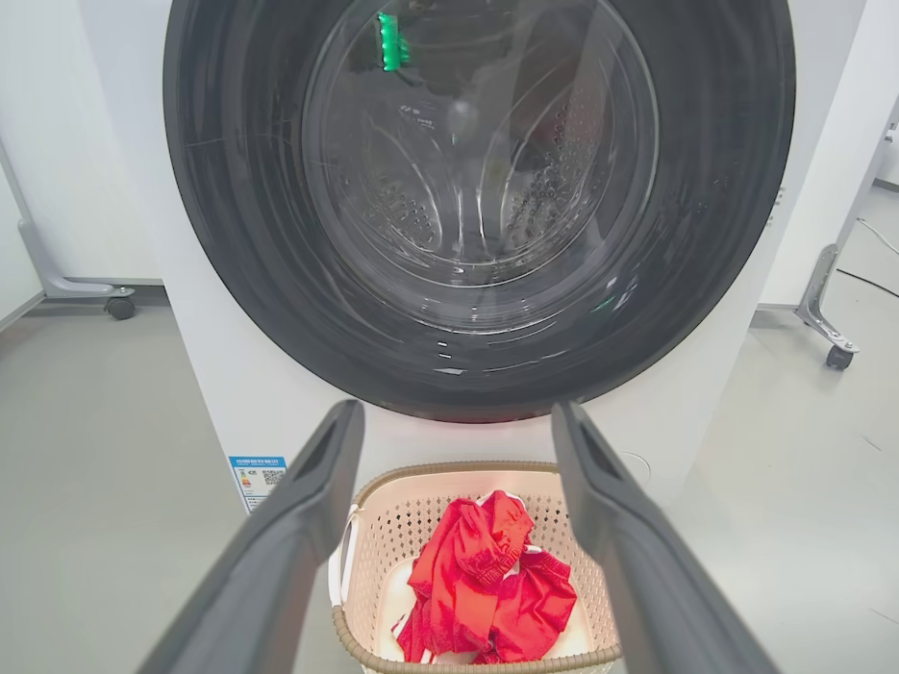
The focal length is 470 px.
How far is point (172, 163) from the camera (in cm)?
34.6
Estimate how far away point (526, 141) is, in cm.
40.3
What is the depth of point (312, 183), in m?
0.395
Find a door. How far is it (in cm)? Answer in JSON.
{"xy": [478, 192], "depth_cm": 42.8}
